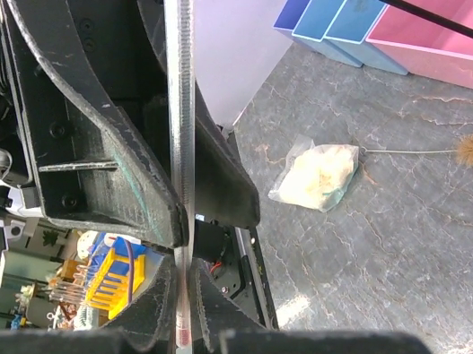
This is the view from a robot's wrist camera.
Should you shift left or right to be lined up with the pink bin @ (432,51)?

right

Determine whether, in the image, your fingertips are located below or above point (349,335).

above

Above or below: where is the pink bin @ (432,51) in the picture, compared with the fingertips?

above

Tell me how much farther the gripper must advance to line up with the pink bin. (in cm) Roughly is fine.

18 centimetres

